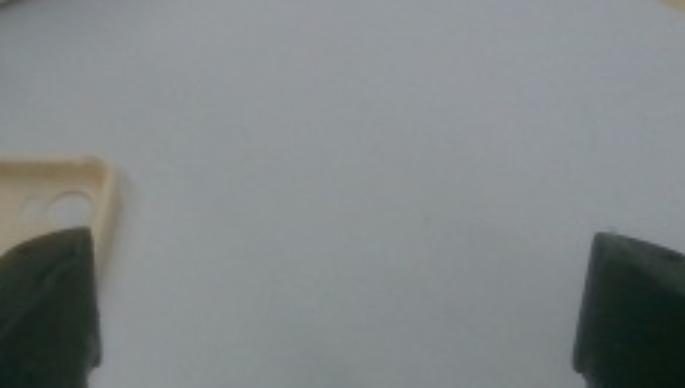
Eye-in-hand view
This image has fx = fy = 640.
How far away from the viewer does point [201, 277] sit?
In this image, the depth of point [201, 277] is roughly 219 mm.
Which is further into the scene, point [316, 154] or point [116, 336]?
Comparing point [116, 336] and point [316, 154], the more distant object is point [316, 154].
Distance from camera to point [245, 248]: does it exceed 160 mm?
Yes.
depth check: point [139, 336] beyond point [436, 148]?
No.
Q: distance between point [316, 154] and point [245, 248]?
The Euclidean distance from point [316, 154] to point [245, 248] measures 54 mm.
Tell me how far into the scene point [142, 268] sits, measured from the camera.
Point [142, 268] appears at a camera distance of 220 mm.
